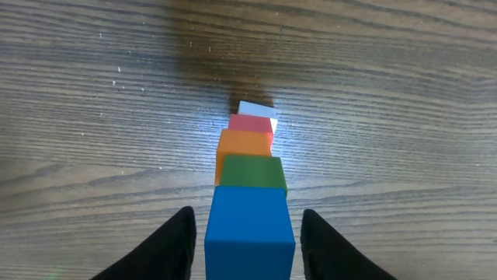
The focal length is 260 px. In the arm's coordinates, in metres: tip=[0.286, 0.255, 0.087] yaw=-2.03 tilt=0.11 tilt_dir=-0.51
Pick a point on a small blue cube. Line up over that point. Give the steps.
Small blue cube: at (249, 244)
Going straight down, the gripper lands at: (248, 220)
Offset right in the image ≈ 0.001 m
Offset up in the image ≈ 0.012 m (measured parallel to the ground, though from here the point appears below the landing spot)
Image right, in the arm's axes = (cos(yaw), sin(yaw)) = (cos(-2.03), sin(-2.03)) = (-0.443, -0.896)
Image up, in the arm's axes = (-sin(yaw), cos(yaw)) = (0.896, -0.443)
Move = offset right × image right + offset up × image up = 0.001 × (-0.443, -0.896) + 0.012 × (0.896, -0.443) = (0.010, -0.006) m
New position = tip + move = (0.286, 0.255) + (0.010, -0.006) = (0.296, 0.249) m
Distance to move = √(0.010² + (-0.006)²) = 0.012 m
Lined up to begin with (within 0.02 m)? 0.012 < 0.02, so yes
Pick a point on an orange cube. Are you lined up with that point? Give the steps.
Orange cube: at (241, 142)
Going straight down, the gripper lands at: (248, 220)
Offset right in the image ≈ -0.004 m
Offset up in the image ≈ 0.019 m
Image right, in the arm's axes = (cos(yaw), sin(yaw)) = (cos(-2.03), sin(-2.03)) = (-0.443, -0.896)
Image up, in the arm's axes = (-sin(yaw), cos(yaw)) = (0.896, -0.443)
Move = offset right × image right + offset up × image up = -0.004 × (-0.443, -0.896) + 0.019 × (0.896, -0.443) = (0.019, -0.005) m
New position = tip + move = (0.286, 0.255) + (0.019, -0.005) = (0.305, 0.250) m
Distance to move = √(0.019² + (-0.005)²) = 0.01965 m
Lined up (within 0.02 m)? 0.01965 < 0.02, so yes
